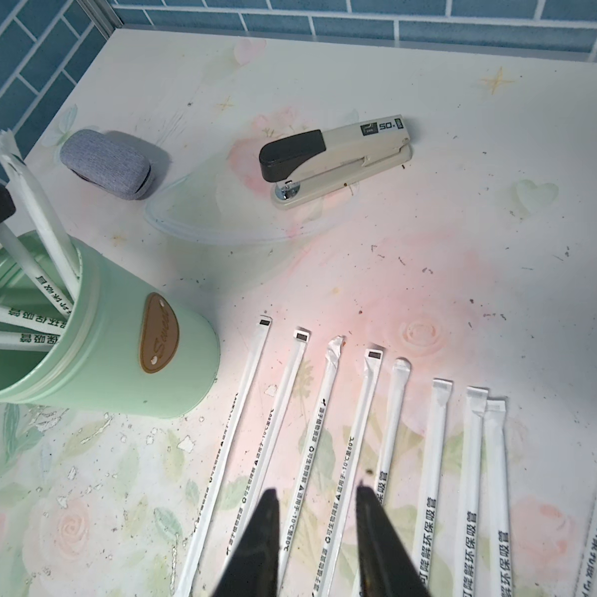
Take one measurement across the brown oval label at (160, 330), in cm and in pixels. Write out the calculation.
True span ≈ 5.5 cm
Edge pixels: (154, 372), (165, 299)
Span in the image = sqrt((165 - 154)^2 + (372 - 299)^2) = 74 px
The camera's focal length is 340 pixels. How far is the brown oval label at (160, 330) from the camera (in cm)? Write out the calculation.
Depth = focal length * true span / span in the image = 340 * 5.5 / 74 = 25.3 cm
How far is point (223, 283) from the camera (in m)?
0.366
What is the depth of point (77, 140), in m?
0.460
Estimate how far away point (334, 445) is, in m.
0.282
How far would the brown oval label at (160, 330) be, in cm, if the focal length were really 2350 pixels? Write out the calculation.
Depth = focal length * true span / span in the image = 2350 * 5.5 / 74 = 174.7 cm
